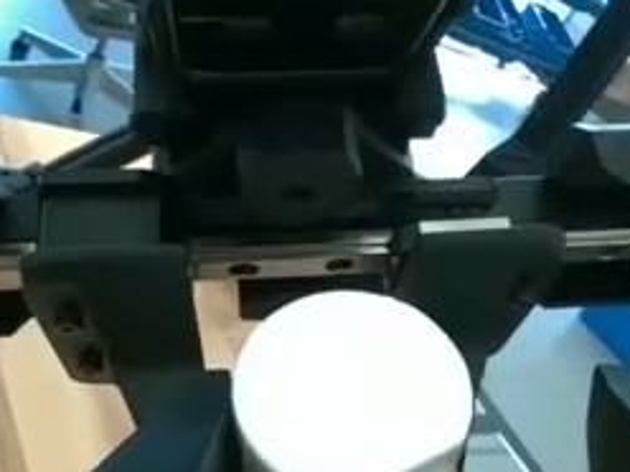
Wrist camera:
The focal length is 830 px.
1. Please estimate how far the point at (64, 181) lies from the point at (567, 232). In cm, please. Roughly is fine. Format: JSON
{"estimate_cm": 10}
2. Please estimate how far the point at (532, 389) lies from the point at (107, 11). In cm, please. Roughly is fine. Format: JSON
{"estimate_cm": 174}
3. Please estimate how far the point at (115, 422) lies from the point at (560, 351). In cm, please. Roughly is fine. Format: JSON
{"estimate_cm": 270}
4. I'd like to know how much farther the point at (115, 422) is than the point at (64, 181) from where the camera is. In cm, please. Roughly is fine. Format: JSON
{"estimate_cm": 36}
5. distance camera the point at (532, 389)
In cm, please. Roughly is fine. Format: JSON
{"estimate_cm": 269}
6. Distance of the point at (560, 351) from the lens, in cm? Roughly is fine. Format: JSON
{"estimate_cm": 299}
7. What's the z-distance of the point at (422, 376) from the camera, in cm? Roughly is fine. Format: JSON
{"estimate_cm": 9}
